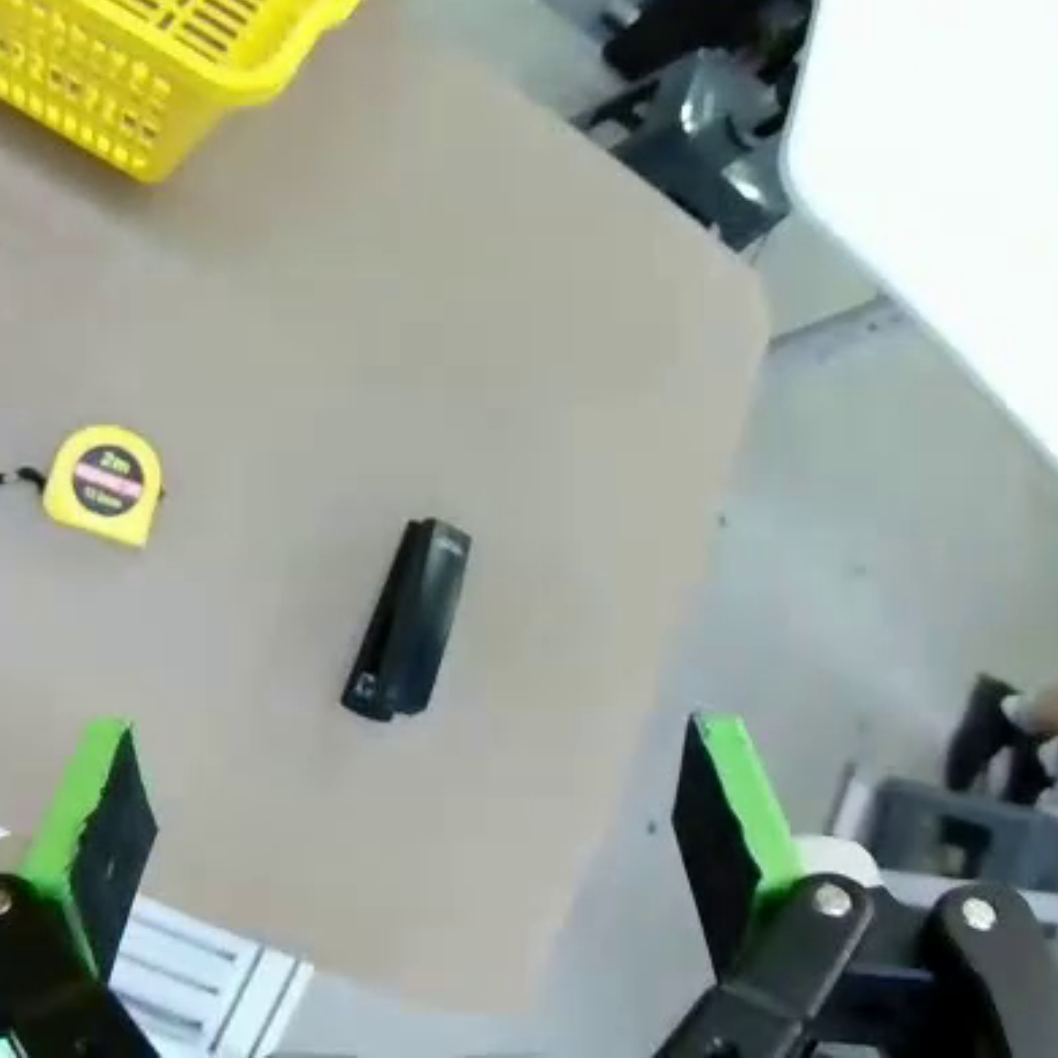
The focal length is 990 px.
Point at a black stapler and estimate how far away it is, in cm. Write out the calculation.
Position in the image: (391, 680)
Endpoints: (377, 718), (450, 526)
Size in the image = sqrt((450 - 377)^2 + (718 - 526)^2) = 205 px
Real size: about 11.7 cm
Distance = focal length * real size / size in the image = 990 * 11.7 / 205 = 56.5 cm
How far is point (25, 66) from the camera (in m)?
0.47
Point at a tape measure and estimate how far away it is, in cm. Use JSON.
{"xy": [104, 488], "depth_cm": 50.5}
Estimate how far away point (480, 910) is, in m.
0.56
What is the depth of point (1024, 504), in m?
2.36
